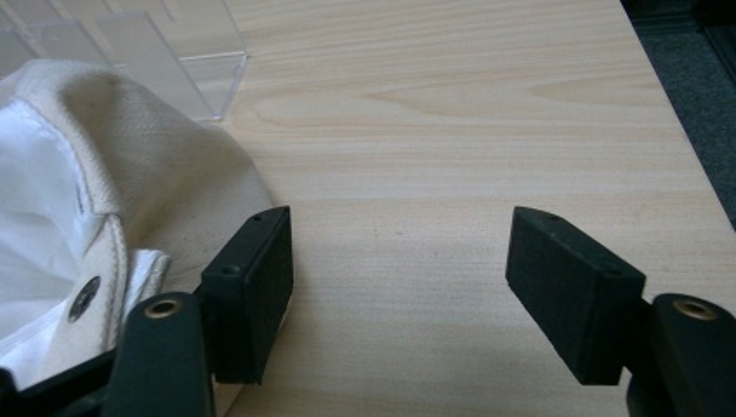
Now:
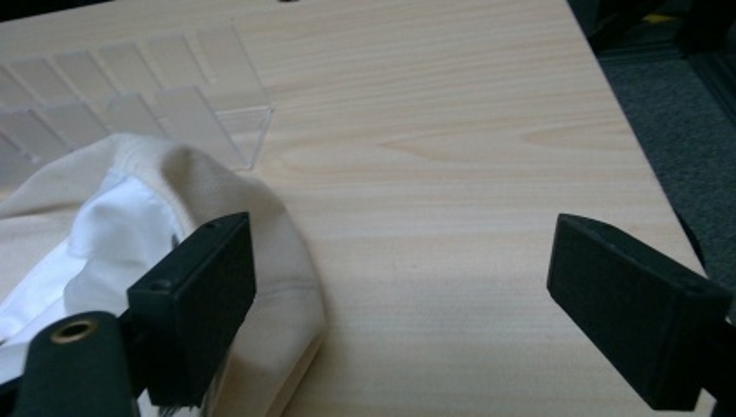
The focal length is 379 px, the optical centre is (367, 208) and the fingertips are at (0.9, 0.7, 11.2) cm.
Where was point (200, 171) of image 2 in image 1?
[131, 106]
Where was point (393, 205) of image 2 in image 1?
[378, 164]
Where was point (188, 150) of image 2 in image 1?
[116, 78]
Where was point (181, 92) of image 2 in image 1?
[129, 19]
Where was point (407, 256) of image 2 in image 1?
[391, 221]
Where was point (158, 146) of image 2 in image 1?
[69, 67]
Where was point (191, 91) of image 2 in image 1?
[141, 17]
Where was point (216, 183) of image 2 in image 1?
[153, 122]
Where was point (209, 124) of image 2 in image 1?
[169, 66]
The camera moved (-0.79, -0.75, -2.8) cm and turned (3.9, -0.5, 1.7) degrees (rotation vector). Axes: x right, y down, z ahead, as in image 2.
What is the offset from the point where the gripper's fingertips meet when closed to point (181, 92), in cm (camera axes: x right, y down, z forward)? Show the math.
Match in image 1: (129, 19)
Lens distortion: small
Without the rotation = (129, 19) rotated by (-3.9, 0.5, -1.7) degrees = (136, 58)
Parallax in x = 136 - 181 = -45 px
Pixels from centre = 136 - 367 = -231 px
Depth = (focal length * move right - pixels from centre * move ahead) / parallax = (379 * (-0.79) - (-231) * (-2.8)) / (-45) = (-299.41 - 646.8) / (-45) = -946.21 / (-45) = 21.0 cm
Right of the camera = (x - centre x) * depth / focal length = (181 - 367) * 21.0 / 379 = -10.3 cm
Down from the camera = (y - centre y) * depth / focal length = (92 - 208) * 21.0 / 379 = -6.4 cm
From the fingertips = (right, down, depth) - fingertips = (-10.3, -6.4, 21.0) - (0.9, 0.7, 11.2) = (-11.2, -7.1, 9.8) cm
Is that point where the fingertips would close? no
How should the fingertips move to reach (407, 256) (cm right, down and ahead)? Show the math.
Match in image 1: (391, 221)
Lens distortion: small
Without the rotation = (391, 221) rotated by (-3.9, 0.5, -1.7) degrees = (395, 246)
Parallax in x = 395 - 407 = -12 px
Pixels from centre = 395 - 367 = 28 px
Depth = (focal length * move right - pixels from centre * move ahead) / parallax = (379 * (-0.79) - 28 * (-2.8)) / (-12) = (-299.41 - (-78.4)) / (-12) = -221.01 / (-12) = 18.4 cm
Right of the camera = (x - centre x) * depth / focal length = (407 - 367) * 18.4 / 379 = 1.9 cm
Down from the camera = (y - centre y) * depth / focal length = (256 - 208) * 18.4 / 379 = 2.3 cm
From the fingertips = (right, down, depth) - fingertips = (1.9, 2.3, 18.4) - (0.9, 0.7, 11.2) = (1.0, 1.6, 7.2) cm
Is that point where the fingertips would close? no
